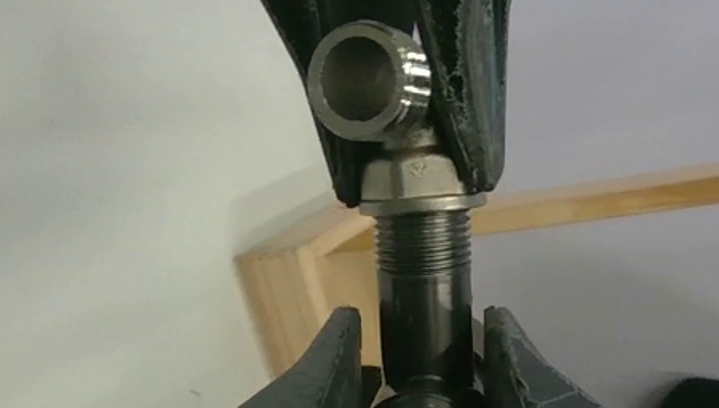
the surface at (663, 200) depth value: 40.5 cm
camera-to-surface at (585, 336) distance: 69.1 cm
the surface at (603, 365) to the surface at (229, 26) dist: 49.0 cm
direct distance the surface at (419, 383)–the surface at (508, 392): 3.7 cm
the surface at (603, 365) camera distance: 68.9 cm
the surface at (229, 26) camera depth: 48.6 cm
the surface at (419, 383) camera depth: 12.8 cm
